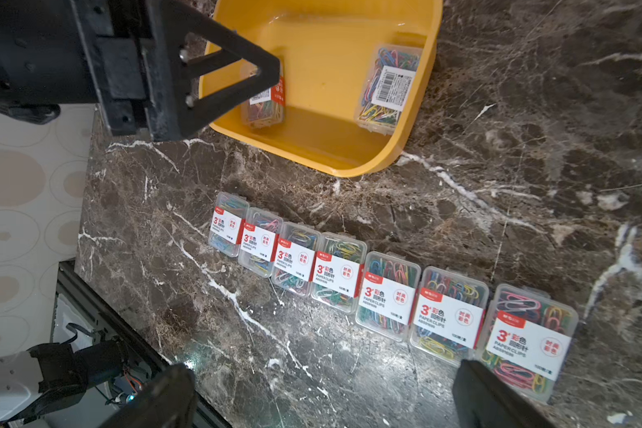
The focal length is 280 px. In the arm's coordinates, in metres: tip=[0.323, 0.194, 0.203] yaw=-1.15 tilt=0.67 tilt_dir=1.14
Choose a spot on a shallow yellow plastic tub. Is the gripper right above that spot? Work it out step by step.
Shallow yellow plastic tub: pixel (322, 19)
Going straight down, the gripper lands at: (415, 285)
Error right in the image ≈ -0.101 m
Error up in the image ≈ 0.262 m
Image right, in the arm's axes = (cos(yaw), sin(yaw)) = (cos(-1.15), sin(-1.15)) = (0.408, -0.913)
Image up, in the arm's axes = (-sin(yaw), cos(yaw)) = (0.913, 0.408)
Move = error right × image right + error up × image up = -0.101 × (0.408, -0.913) + 0.262 × (0.913, 0.408) = (0.198, 0.199) m
Target = tip + move = (0.323, 0.194) + (0.198, 0.199) = (0.521, 0.393) m
Length of the move = √(0.198² + 0.199²) = 0.281 m
Lined up (within 0.02 m)? 0.281 ≥ 0.02, so no
